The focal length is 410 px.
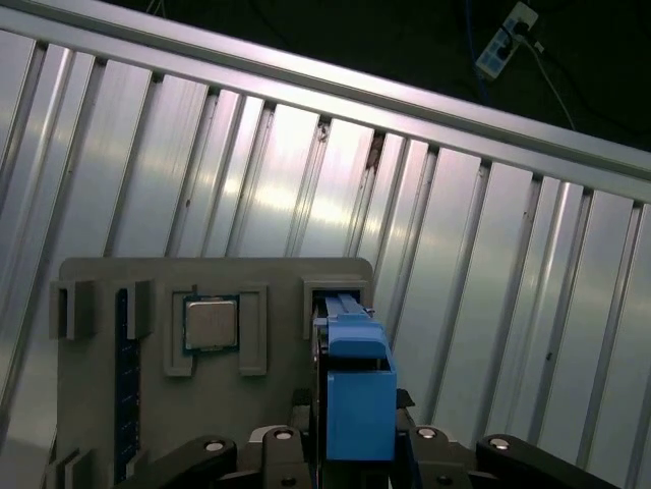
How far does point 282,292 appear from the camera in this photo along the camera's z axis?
0.872 ft

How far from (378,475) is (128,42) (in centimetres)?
30.4

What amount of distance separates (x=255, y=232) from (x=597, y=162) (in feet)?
0.842

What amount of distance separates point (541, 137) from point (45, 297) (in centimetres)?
36.7

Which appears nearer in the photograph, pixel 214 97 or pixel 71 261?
pixel 71 261

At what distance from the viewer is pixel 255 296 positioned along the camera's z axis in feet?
0.859

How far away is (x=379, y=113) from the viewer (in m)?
0.286

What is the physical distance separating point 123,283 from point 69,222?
69 millimetres

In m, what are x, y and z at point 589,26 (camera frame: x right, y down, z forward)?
(0.788, -0.656, 1.181)

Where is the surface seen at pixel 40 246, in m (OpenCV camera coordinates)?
(-0.192, -0.002, 0.271)

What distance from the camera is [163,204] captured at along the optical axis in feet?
0.910

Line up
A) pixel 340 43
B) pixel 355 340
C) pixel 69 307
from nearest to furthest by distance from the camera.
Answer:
pixel 355 340
pixel 69 307
pixel 340 43

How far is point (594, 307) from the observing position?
0.295m

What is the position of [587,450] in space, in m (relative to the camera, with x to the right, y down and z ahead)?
(0.193, 0.147, 0.292)

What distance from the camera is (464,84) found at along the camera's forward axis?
1141 millimetres

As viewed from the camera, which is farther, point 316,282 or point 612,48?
point 612,48

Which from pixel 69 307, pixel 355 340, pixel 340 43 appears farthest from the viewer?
pixel 340 43

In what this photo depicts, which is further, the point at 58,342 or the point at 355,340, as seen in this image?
the point at 58,342

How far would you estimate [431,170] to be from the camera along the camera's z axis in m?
0.292

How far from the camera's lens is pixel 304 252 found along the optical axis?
282 mm

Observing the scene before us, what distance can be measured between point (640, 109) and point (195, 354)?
147.2cm

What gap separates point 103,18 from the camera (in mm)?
276

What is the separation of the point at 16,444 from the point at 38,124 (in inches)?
8.49
